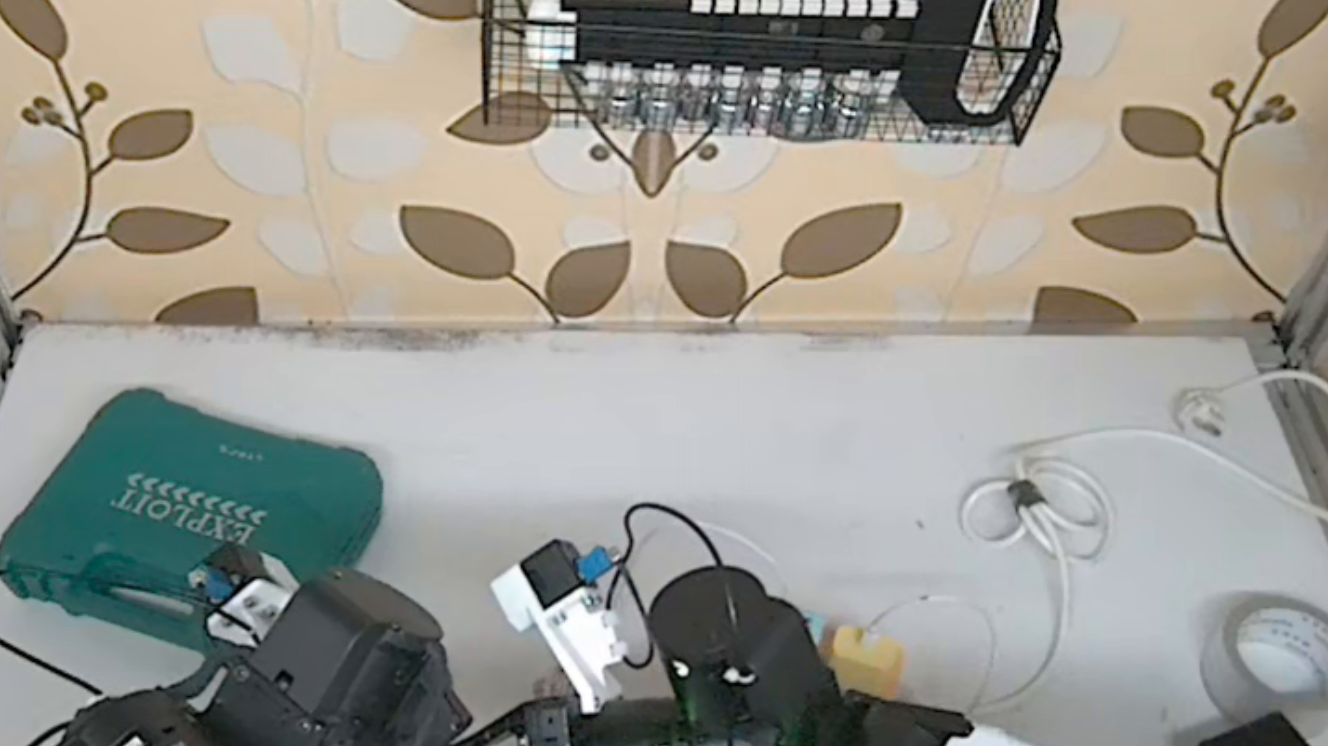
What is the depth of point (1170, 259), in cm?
120.4
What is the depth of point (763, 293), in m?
1.24
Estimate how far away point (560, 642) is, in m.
0.71
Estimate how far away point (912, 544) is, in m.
1.08
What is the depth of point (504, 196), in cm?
114.9
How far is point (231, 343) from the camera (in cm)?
123.1
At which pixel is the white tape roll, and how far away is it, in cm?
(1261, 653), 100.8 cm
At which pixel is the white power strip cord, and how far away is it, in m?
(1293, 426), 1.181 m
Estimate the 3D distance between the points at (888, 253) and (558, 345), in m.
0.30
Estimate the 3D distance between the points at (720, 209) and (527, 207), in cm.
16.5
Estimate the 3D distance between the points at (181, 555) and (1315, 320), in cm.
99.1
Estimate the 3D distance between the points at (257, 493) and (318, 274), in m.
0.25
